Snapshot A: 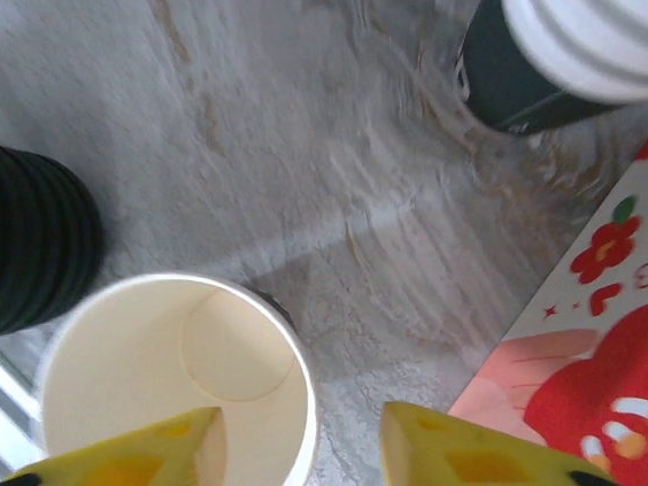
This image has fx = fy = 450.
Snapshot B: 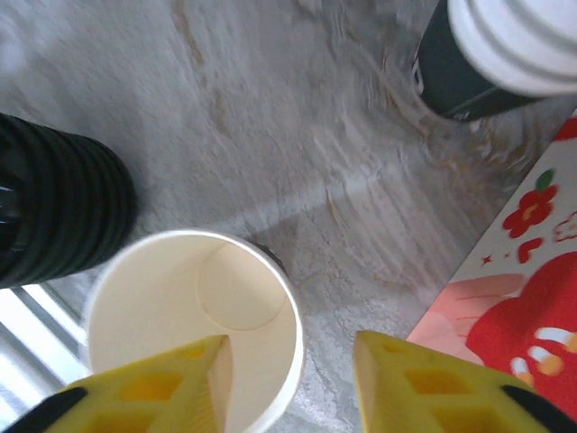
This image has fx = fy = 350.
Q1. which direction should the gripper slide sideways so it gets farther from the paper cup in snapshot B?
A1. Right.

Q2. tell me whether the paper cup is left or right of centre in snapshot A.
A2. Left.

